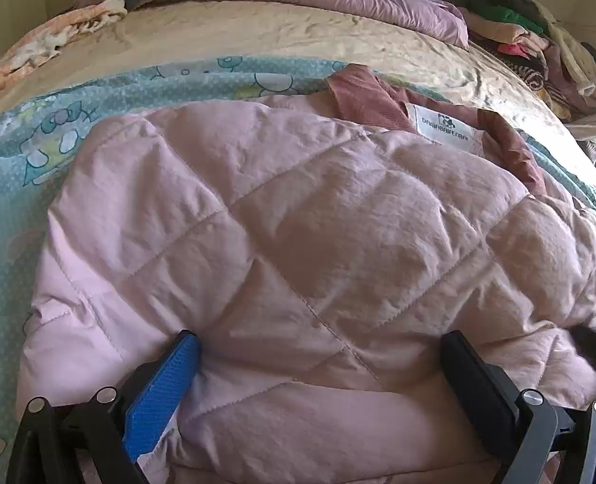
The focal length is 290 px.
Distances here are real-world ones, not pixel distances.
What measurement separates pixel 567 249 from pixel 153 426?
7.36 inches

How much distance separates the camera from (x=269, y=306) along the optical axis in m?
0.100

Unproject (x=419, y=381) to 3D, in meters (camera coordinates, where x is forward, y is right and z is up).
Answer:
(0.091, 0.044, -0.051)

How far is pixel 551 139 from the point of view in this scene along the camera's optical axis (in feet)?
1.415

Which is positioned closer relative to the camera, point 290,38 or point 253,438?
point 253,438

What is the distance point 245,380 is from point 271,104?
17.5 centimetres

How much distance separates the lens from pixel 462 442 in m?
0.071

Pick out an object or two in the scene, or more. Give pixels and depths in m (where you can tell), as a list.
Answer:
- light floral garment [44,44]
- beige bedspread [224,44]: 0.359 m

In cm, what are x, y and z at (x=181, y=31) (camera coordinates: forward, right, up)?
(41.2, -22.7, 39.8)

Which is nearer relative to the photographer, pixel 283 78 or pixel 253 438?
pixel 253 438

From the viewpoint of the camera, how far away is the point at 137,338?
0.092 m

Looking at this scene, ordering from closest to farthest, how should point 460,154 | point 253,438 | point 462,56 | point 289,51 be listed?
point 253,438, point 460,154, point 289,51, point 462,56

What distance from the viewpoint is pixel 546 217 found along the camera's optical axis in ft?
0.351

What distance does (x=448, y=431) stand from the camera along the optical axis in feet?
0.246

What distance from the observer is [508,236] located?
102mm

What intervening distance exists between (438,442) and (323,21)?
764 mm

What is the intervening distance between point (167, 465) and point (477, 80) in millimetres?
786

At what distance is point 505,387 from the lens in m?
0.063
